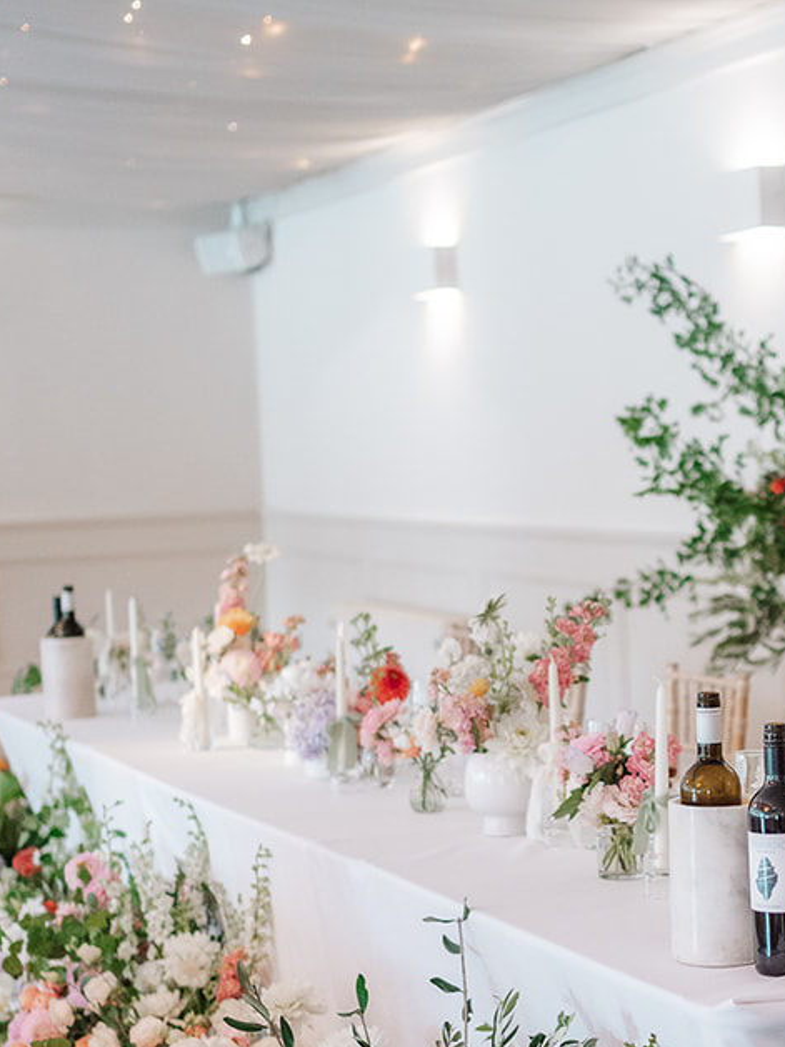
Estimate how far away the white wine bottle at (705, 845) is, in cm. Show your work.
Endpoints: (701, 693), (714, 966)
Real size ≈ 34.7 cm
Size in pixels = √((714 − 701)² + (966 − 693)²) = 273 px
Focal length ≈ 2180 px
Distance = focal length × real size / size in pixels = 2180 × 34.7 / 273 = 277.1 cm
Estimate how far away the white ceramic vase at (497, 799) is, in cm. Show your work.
Endpoints: (497, 752), (497, 836)
Real size ≈ 14.5 cm
Size in pixels = 836 − 752 = 84 px
Distance = focal length × real size / size in pixels = 2180 × 14.5 / 84 = 376.3 cm
